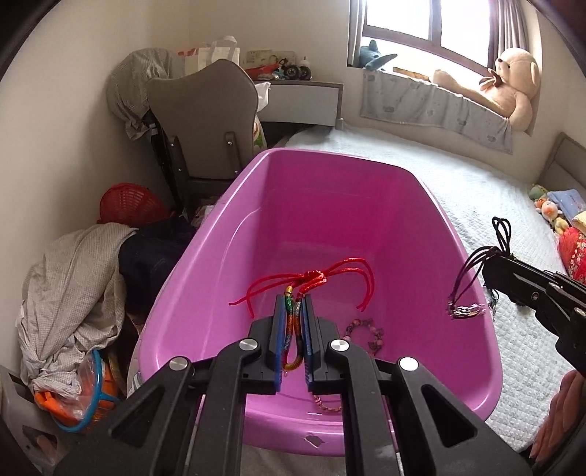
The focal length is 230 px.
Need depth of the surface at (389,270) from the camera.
about 34.8 centimeters

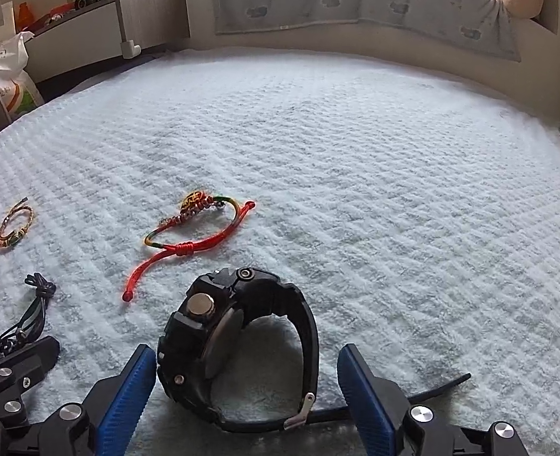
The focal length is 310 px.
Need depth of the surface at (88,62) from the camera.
about 73.7 centimeters

